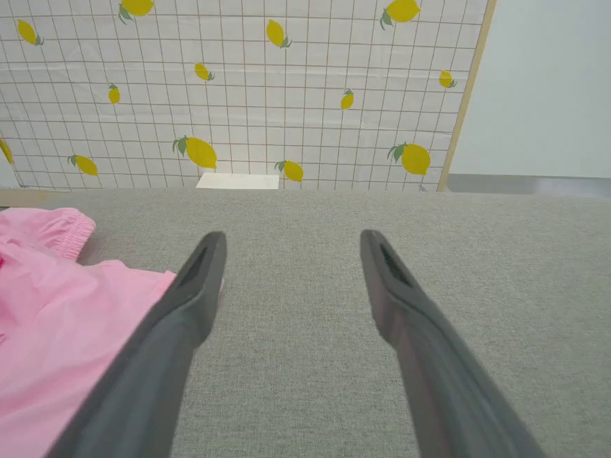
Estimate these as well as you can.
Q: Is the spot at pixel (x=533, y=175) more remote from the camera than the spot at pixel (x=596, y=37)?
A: yes
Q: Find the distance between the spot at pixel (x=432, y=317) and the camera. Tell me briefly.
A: 7.8 cm, roughly.
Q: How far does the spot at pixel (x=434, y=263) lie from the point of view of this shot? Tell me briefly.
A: Approximately 31.9 cm.
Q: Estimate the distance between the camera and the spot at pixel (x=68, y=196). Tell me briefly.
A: It's about 43.7 cm away.
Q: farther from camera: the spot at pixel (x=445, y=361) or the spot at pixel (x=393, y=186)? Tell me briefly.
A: The spot at pixel (x=393, y=186) lies farther out.
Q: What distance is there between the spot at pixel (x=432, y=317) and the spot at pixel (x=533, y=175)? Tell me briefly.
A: It comes to 130.7 cm.
